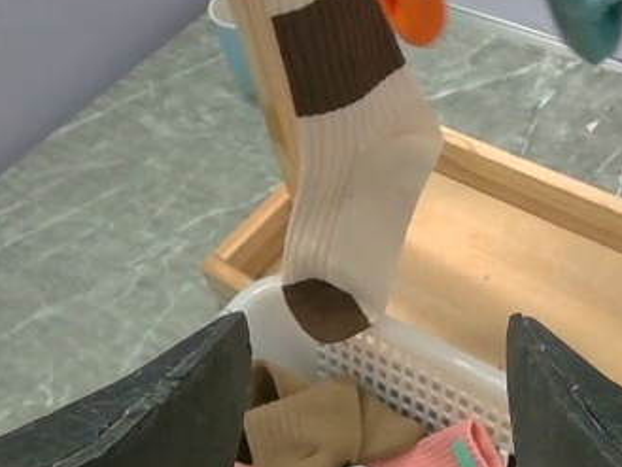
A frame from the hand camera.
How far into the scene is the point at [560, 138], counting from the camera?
Looks like 70.3 centimetres.
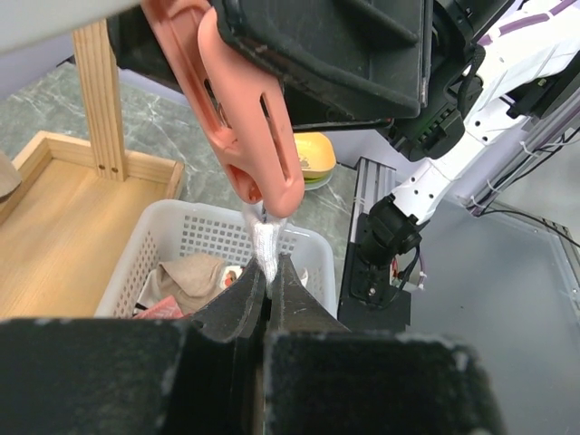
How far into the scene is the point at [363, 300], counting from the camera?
Looks like 58.8 centimetres.
